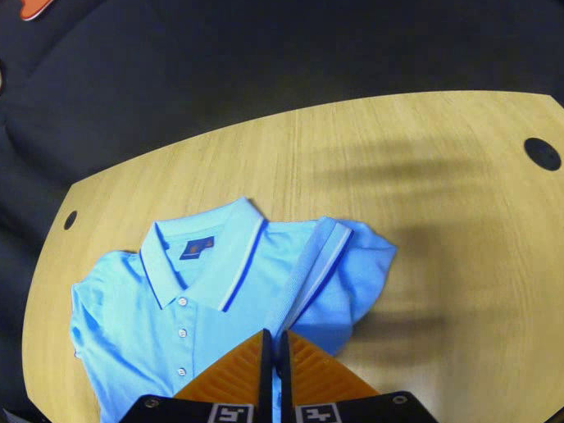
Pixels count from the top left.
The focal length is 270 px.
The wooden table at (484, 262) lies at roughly 16.1 centimeters from the camera.
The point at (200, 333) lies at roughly 20.5 centimeters from the camera.
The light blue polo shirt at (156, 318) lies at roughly 22.6 centimeters from the camera.
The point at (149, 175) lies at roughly 38.7 centimeters from the camera.
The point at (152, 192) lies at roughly 35.7 centimeters from the camera.
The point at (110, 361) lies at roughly 20.2 centimeters from the camera.
